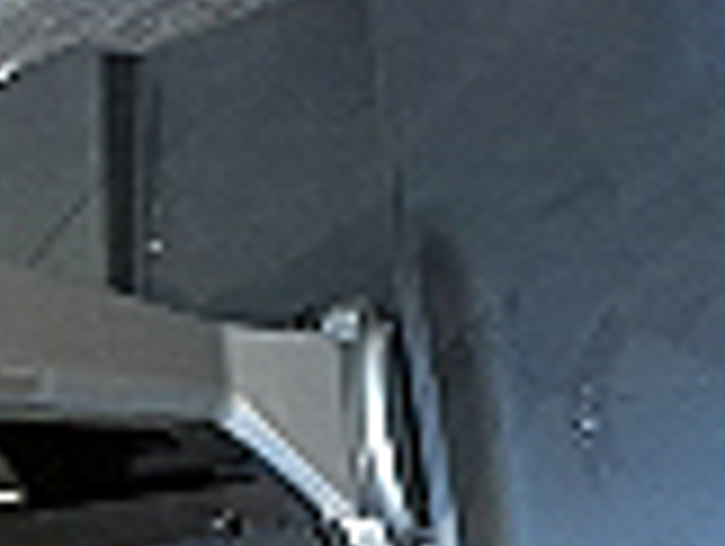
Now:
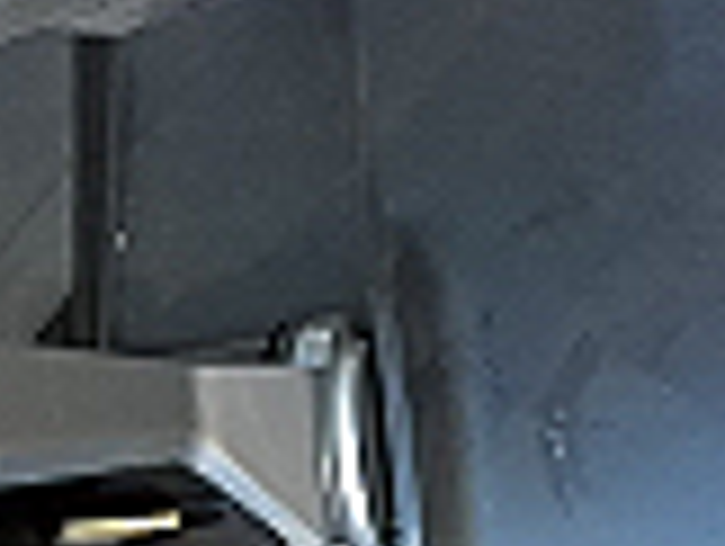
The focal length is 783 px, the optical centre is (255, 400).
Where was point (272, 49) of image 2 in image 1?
[295, 59]
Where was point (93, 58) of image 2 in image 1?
[120, 75]
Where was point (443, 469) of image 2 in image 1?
[473, 449]
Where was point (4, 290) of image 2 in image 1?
hidden
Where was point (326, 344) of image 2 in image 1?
[353, 324]
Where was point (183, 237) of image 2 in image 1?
[211, 239]
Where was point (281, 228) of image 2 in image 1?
[307, 226]
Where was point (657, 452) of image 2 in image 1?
[688, 423]
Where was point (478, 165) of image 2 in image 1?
[499, 154]
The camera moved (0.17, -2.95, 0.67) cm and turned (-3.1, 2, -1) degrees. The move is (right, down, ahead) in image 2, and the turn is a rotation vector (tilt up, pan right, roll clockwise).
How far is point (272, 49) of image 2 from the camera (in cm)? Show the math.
Match in image 1: (295, 59)
Lens distortion: small
Corrected for the turn = (295, 59) rotated by (3.1, -2, 1) degrees = (275, 8)
Shift in y = 8 - 49 = -41 px
Pixels from centre = 8 - 400 = -392 px
Depth = (focal length × move down - pixels from centre × move ahead) / shift = (783 × (-2.95) - (-392) × 0.67) / (-41) = (-2309.85 - (-262.64)) / (-41) = -2047.21 / (-41) = 49.9 cm
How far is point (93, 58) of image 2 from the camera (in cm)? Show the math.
Match in image 1: (120, 75)
Lens distortion: small
Corrected for the turn = (120, 75) rotated by (3.1, -2, 1) degrees = (94, 19)
Shift in y = 19 - 58 = -39 px
Pixels from centre = 19 - 400 = -381 px
Depth = (focal length × move down - pixels from centre × move ahead) / shift = (783 × (-2.95) - (-381) × 0.67) / (-39) = (-2309.85 - (-255.27)) / (-39) = -2054.58 / (-39) = 52.7 cm
